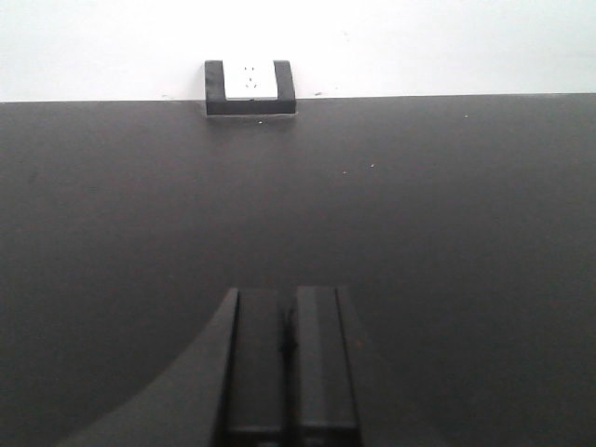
In this image, the depth of the point at (410, 210) is roughly 48.8 cm.
The point at (261, 147) has a depth from the camera of 63.4 cm.
Judging by eye, the point at (299, 175) is 55.7 cm from the camera.
The picture puts the point at (47, 151) at a depth of 59.9 cm.
From the lens, the point at (182, 333) is about 32.2 cm away.
Measured from the camera, the point at (575, 323) is 34.6 cm away.
Seen from the camera, the point at (92, 291) lies at a depth of 35.8 cm.
